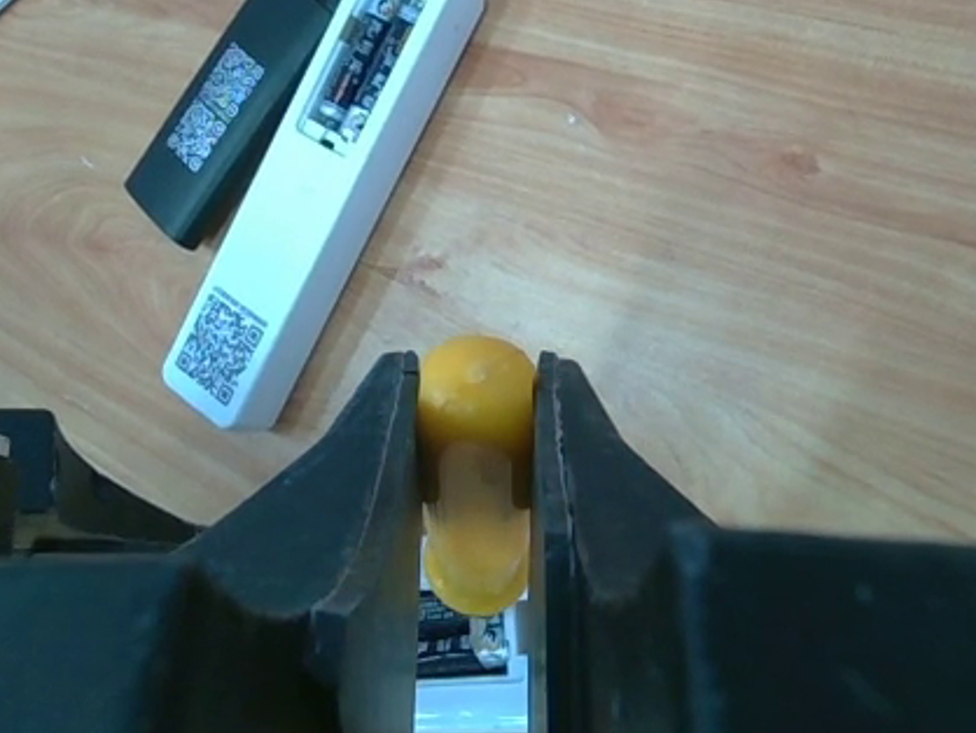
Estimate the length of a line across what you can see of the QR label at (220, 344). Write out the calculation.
Physical size: about 2.7 cm
Edges: (200, 384), (241, 306)
Size in the image = sqrt((241 - 200)^2 + (384 - 306)^2) = 88 px
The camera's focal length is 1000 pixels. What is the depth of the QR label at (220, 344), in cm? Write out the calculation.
Distance = focal length * physical size / size in the image = 1000 * 2.7 / 88 = 30.7 cm
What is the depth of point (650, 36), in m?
0.27
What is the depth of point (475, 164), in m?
0.29
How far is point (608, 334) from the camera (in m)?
0.26
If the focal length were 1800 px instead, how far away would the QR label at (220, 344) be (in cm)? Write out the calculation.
Distance = focal length * physical size / size in the image = 1800 * 2.7 / 88 = 55.2 cm
